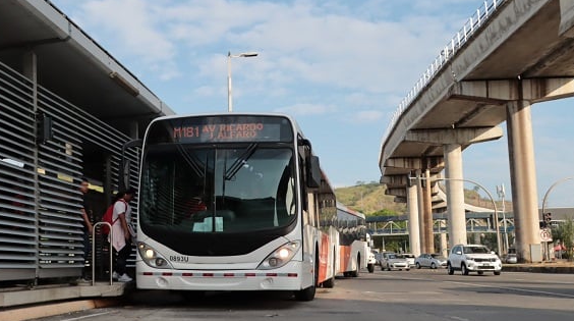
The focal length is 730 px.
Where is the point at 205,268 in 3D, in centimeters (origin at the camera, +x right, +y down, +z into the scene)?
(-130, 171, 1144)

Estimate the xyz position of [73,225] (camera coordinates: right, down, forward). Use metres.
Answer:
(-3.92, 1.20, 13.16)

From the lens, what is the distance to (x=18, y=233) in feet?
34.5

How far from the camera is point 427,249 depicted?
251 feet

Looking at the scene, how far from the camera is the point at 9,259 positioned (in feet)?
33.6

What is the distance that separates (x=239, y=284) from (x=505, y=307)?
15.1 feet

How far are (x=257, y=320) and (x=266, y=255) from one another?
1613mm

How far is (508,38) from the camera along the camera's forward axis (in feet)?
114

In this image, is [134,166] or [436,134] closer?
[134,166]

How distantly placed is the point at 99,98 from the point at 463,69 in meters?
29.8

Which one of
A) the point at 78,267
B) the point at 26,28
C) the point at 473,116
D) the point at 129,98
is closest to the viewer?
the point at 26,28

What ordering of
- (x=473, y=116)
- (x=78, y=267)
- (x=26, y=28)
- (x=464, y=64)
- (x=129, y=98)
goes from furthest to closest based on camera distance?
(x=473, y=116), (x=464, y=64), (x=129, y=98), (x=78, y=267), (x=26, y=28)

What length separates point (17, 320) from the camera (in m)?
9.25

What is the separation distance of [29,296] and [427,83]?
136ft

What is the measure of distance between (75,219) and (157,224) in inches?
97.7

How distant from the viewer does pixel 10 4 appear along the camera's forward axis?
32.1 feet

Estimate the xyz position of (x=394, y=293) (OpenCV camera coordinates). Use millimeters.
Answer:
(2515, 3136, 17297)

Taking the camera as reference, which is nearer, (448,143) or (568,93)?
(568,93)

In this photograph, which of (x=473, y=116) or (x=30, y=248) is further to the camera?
(x=473, y=116)

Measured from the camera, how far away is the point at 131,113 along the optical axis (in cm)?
1782

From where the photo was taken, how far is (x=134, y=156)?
57.8ft

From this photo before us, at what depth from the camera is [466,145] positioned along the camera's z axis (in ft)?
192

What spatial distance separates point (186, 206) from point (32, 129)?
279 cm
